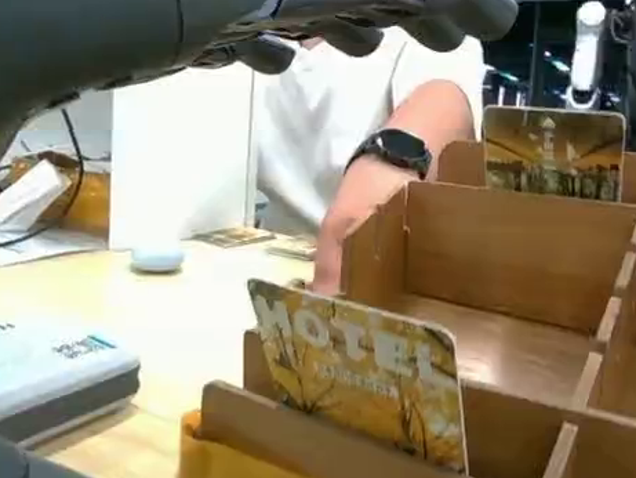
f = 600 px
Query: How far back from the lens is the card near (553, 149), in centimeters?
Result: 22.8
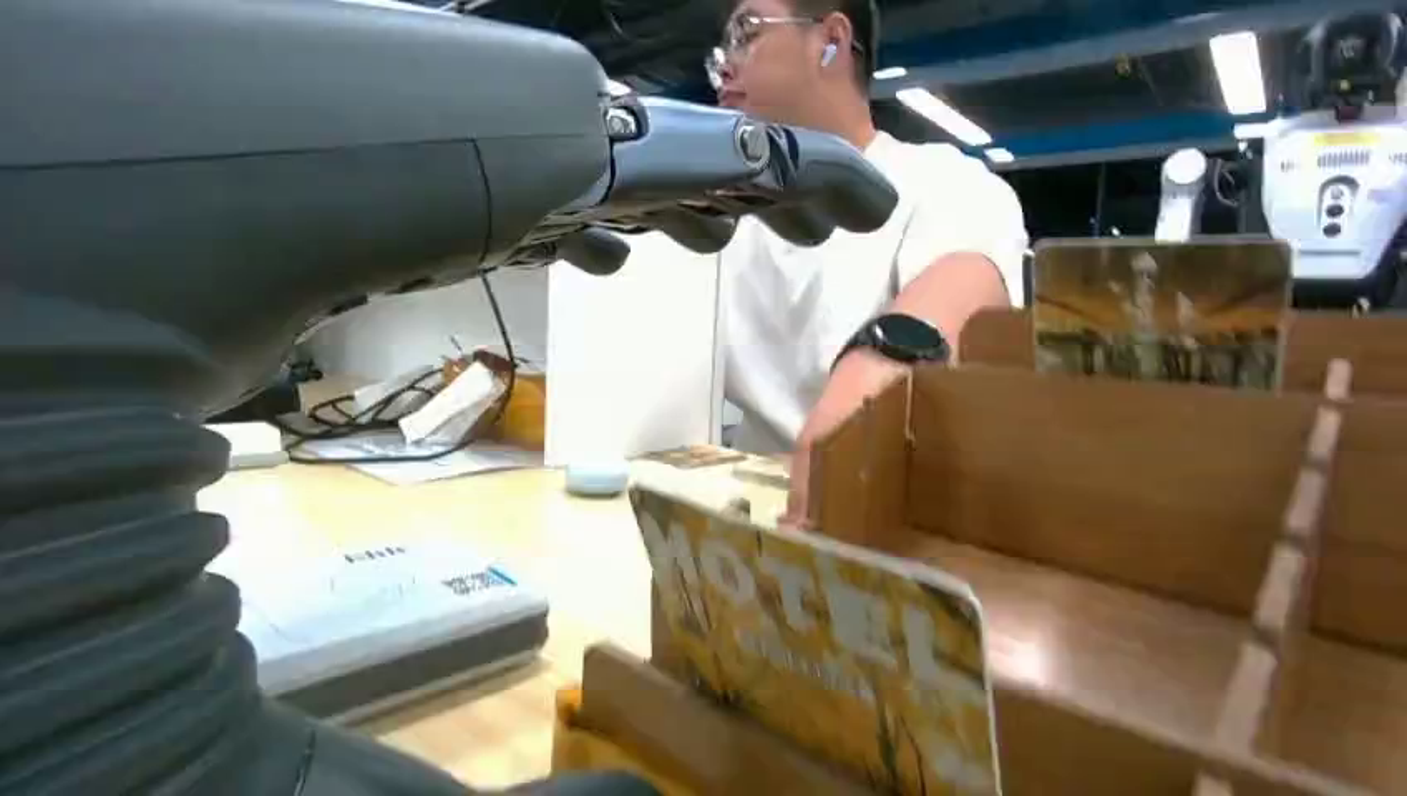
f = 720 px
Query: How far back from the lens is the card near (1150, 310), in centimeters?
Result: 17.0
